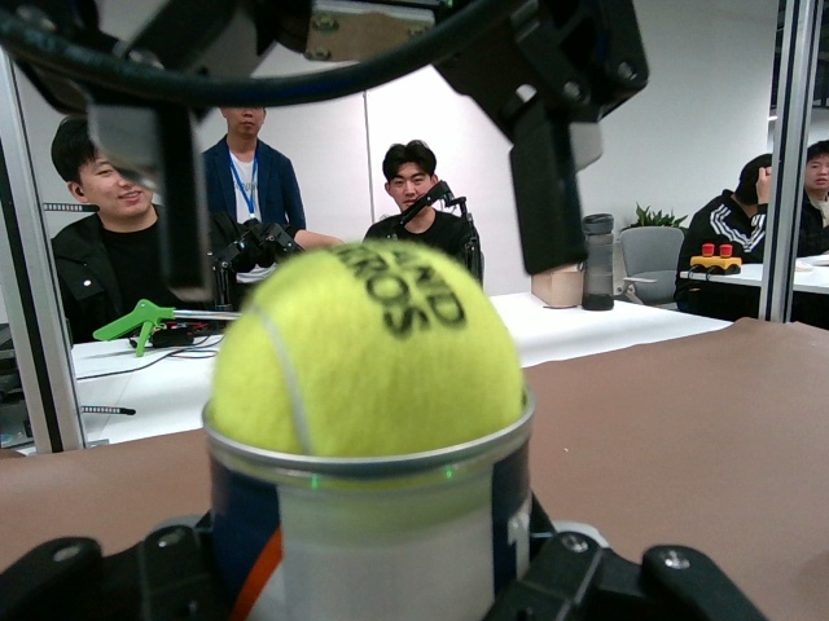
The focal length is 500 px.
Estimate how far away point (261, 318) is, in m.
0.094
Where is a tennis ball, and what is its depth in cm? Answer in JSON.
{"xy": [369, 349], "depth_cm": 8.8}
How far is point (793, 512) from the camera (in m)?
0.407
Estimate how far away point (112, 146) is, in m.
0.132
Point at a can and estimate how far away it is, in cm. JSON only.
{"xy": [419, 536], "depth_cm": 8.8}
